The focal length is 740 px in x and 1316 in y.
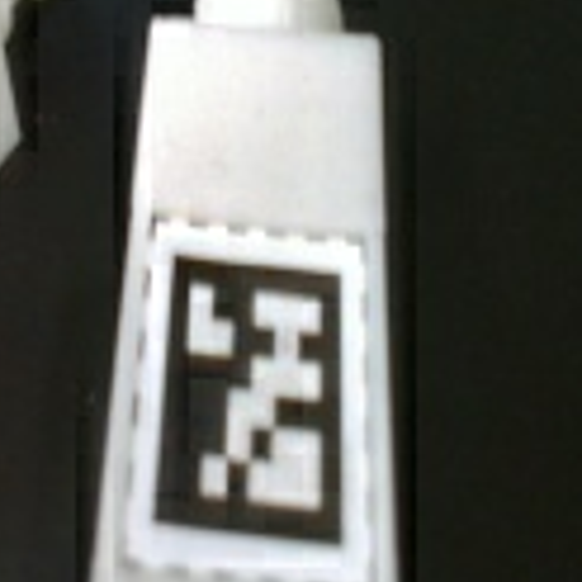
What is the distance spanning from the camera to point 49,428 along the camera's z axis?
0.112m

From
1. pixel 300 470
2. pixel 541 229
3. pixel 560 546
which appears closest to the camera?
pixel 300 470

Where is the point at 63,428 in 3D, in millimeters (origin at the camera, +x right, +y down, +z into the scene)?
(-35, 12, 113)

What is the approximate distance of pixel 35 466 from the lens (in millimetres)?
110

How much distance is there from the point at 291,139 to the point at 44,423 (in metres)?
0.047

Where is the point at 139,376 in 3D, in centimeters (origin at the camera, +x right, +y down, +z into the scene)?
(-1.7, 0.5, 8.2)

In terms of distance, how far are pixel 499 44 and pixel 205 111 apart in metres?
0.074

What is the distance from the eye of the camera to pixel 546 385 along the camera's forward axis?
0.402 ft

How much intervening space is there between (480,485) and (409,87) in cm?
4.7

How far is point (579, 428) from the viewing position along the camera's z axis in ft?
0.394

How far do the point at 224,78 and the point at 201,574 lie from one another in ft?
0.130

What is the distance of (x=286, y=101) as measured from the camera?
9.8 cm

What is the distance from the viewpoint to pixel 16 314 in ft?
0.390

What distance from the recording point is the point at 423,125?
14.0cm

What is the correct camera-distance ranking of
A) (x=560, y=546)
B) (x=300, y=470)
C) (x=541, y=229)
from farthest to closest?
1. (x=541, y=229)
2. (x=560, y=546)
3. (x=300, y=470)

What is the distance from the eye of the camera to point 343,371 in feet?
0.277

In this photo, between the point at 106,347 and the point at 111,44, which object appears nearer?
the point at 106,347

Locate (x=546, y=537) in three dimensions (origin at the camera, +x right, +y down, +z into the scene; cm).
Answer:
(3.8, 2.1, 11.3)

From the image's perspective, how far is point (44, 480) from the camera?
10.9 centimetres

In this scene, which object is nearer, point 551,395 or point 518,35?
point 551,395

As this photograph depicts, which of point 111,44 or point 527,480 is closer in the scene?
point 527,480

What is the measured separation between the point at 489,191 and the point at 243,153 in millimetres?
58

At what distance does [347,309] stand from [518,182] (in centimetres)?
6.1
